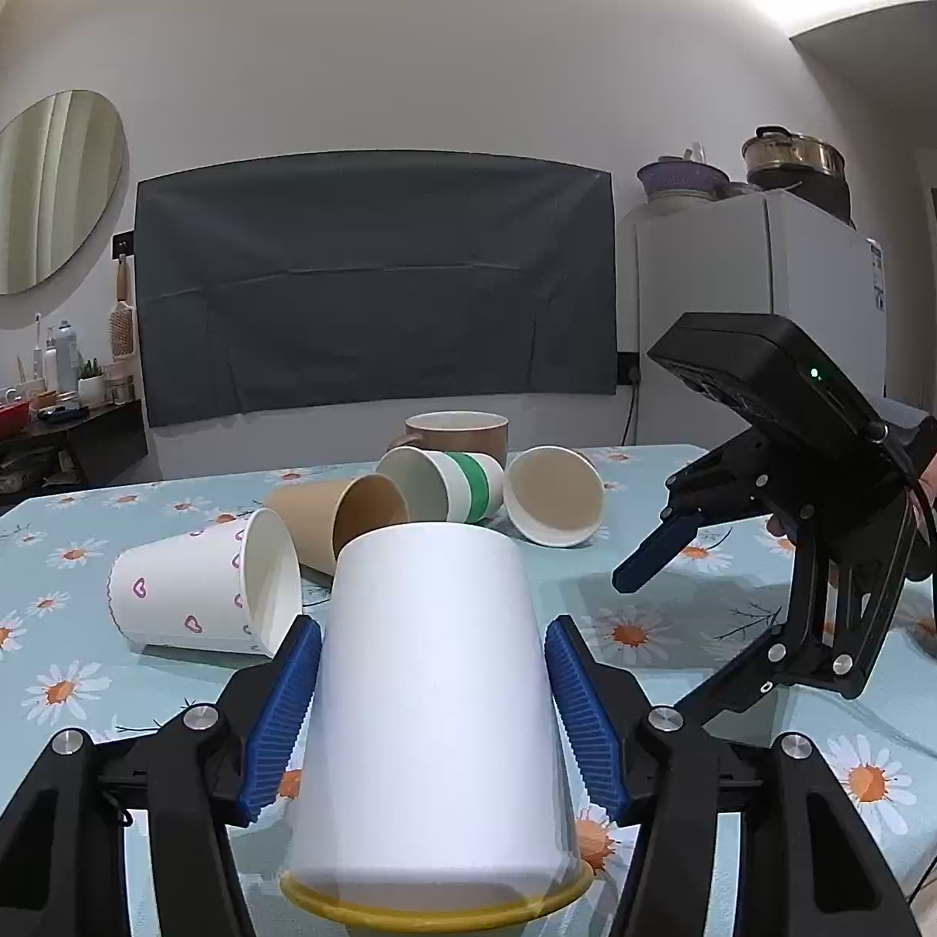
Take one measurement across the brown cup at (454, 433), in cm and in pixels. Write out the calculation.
Physical size ~ 9.2 cm
Edges: (406, 426), (507, 442)
Apparent size = sqrt((507 - 406)**2 + (442 - 426)**2) = 102 px
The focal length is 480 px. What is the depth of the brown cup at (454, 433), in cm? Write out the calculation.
Depth = focal length * physical size / apparent size = 480 * 9.2 / 102 = 43.3 cm
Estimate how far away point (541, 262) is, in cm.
101.6
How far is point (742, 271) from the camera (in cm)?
71.0
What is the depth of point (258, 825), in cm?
13.1
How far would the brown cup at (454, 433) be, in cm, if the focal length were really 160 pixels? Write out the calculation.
Depth = focal length * physical size / apparent size = 160 * 9.2 / 102 = 14.4 cm
